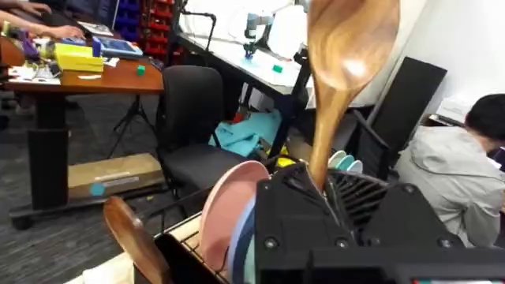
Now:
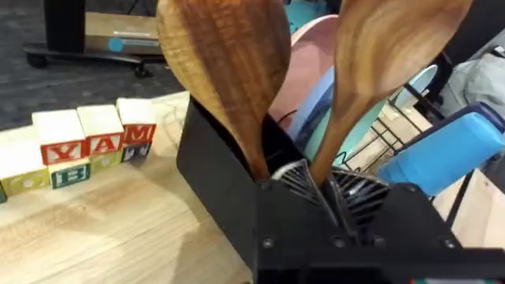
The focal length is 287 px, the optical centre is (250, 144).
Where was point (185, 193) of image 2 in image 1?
out of view
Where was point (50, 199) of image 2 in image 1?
out of view
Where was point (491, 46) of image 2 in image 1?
[425, 115]
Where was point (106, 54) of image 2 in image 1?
[89, 199]
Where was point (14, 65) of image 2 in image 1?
out of view
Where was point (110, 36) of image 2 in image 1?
[91, 183]
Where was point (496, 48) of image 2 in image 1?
[430, 117]
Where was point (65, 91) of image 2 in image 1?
[49, 246]
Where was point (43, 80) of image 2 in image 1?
[26, 241]
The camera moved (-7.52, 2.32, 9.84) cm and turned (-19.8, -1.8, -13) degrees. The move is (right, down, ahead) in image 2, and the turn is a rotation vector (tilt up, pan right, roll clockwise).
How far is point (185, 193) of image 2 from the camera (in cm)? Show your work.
Match in image 1: out of view, so can't triangulate
Depth ~ 30.2 cm
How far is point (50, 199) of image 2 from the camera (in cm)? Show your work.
Match in image 1: out of view, so can't triangulate
Depth ~ 24.4 cm
